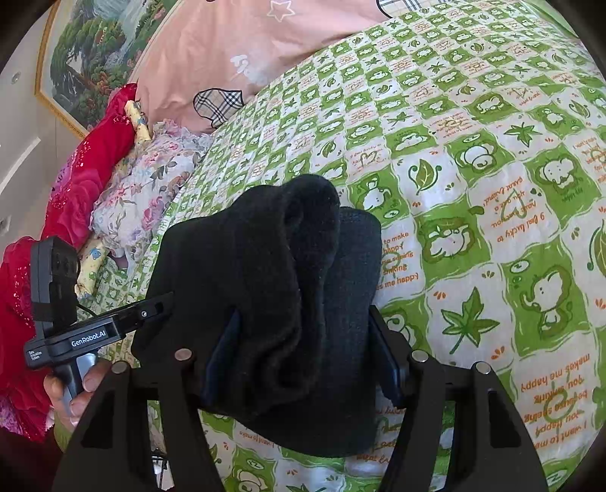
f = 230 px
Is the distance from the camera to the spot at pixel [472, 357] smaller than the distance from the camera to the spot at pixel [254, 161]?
yes

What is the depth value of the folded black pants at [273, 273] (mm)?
I'd estimate 94 mm.

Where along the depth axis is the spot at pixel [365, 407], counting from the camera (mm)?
84 mm, roughly.

